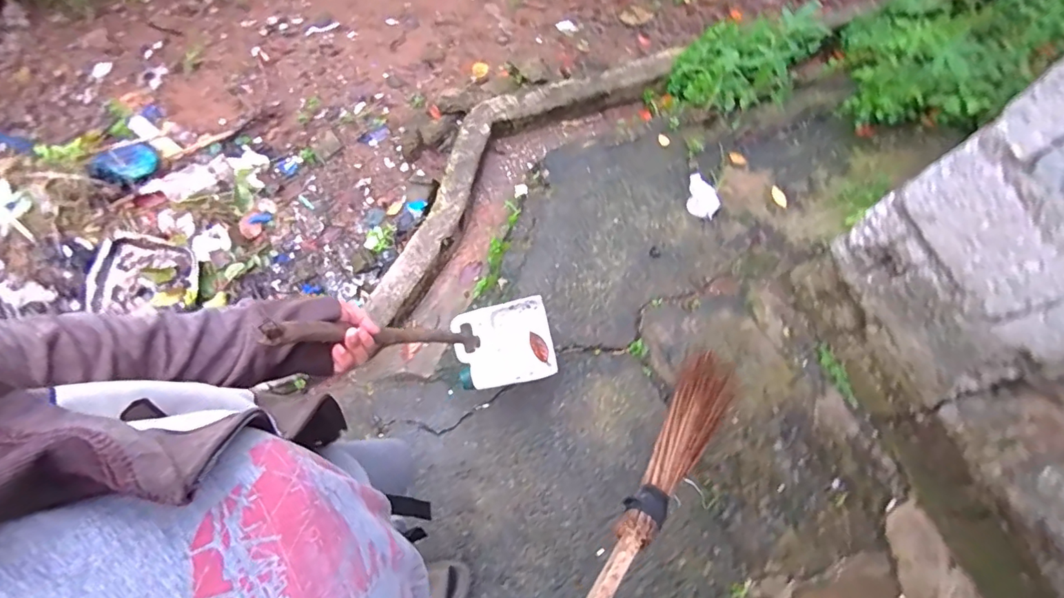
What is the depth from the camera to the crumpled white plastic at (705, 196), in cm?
165.4
